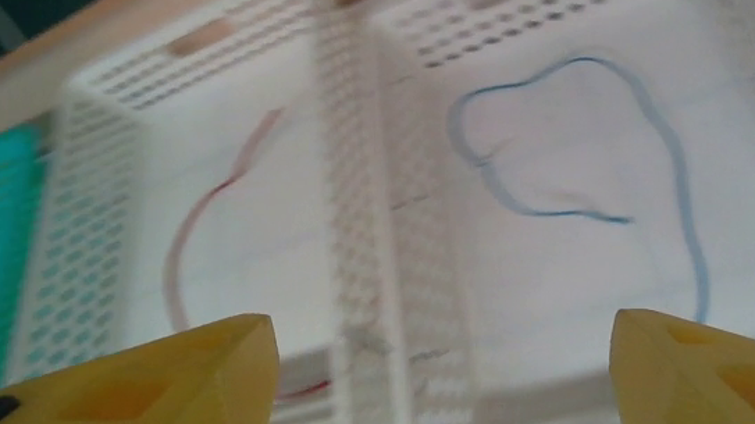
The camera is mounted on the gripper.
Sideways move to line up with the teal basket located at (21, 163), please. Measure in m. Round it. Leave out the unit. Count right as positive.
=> -0.31
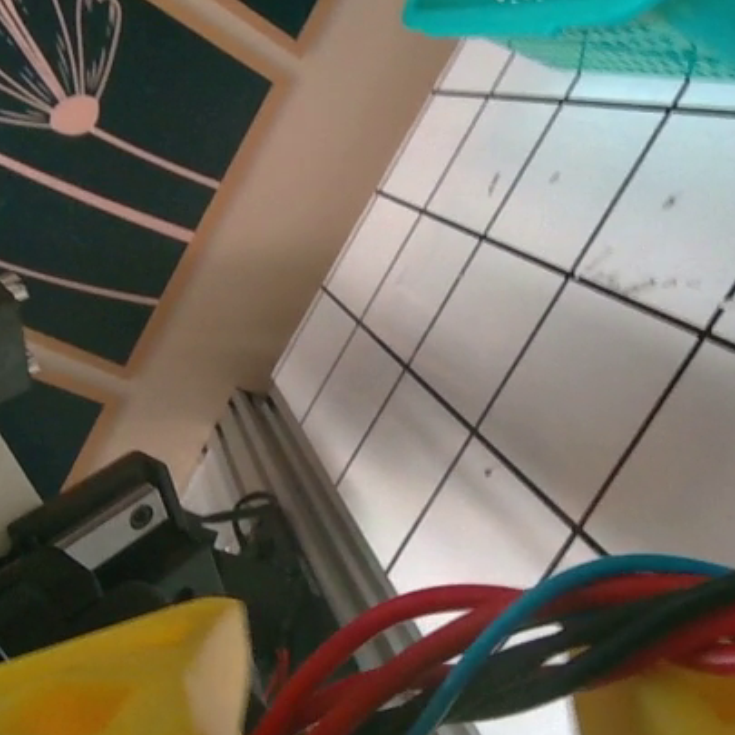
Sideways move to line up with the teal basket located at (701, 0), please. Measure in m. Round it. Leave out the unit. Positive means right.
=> 0.11
